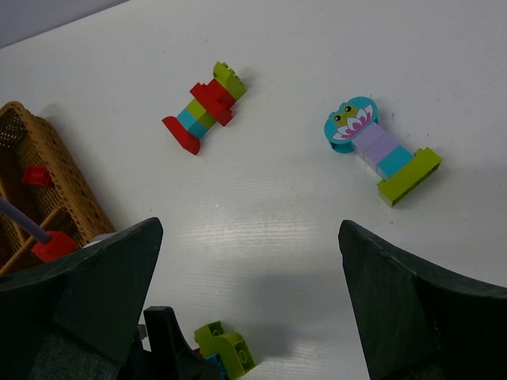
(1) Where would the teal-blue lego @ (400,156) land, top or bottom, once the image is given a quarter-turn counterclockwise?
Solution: top
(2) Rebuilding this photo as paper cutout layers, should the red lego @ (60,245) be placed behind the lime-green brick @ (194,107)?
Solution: no
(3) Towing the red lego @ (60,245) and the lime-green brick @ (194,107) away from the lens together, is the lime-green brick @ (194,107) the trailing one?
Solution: no
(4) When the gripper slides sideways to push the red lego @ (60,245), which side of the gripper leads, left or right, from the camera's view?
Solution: left
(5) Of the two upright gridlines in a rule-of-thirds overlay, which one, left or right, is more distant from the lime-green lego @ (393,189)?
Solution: left
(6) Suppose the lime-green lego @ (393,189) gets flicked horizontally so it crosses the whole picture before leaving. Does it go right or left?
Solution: left
